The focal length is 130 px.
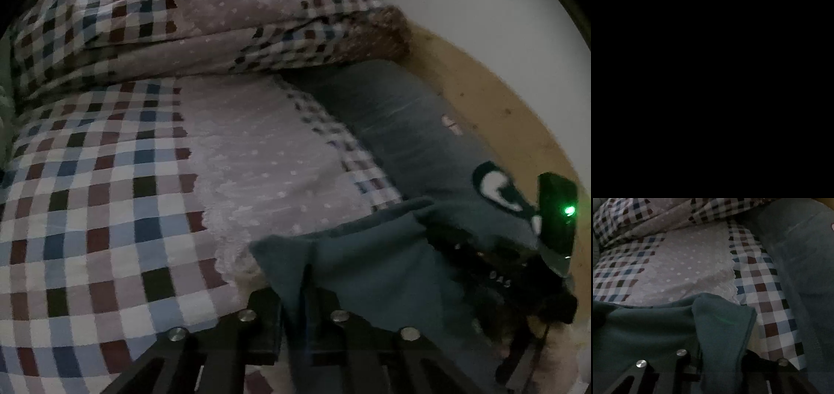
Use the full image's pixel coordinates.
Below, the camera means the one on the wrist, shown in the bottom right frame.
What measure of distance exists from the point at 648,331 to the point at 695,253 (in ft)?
0.889

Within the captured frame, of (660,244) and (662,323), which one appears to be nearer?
(662,323)

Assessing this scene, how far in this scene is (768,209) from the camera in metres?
0.361

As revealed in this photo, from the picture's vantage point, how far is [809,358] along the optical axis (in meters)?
0.140

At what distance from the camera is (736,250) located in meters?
0.367

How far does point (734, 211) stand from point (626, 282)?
1.423 ft

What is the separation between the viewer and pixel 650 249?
0.384 m

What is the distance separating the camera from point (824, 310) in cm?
14.1

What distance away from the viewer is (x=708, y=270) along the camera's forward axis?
0.311 meters

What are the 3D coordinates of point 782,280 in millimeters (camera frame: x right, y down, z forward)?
(149, -32, 258)

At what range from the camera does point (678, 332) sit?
0.147 meters

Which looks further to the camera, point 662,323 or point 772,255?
point 772,255

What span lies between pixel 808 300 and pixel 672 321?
0.682 ft

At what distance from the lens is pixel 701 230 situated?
0.448m

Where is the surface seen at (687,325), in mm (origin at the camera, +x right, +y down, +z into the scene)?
(-30, 34, 147)

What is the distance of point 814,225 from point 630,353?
1.414 ft

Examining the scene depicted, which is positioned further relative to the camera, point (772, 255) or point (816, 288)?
point (772, 255)
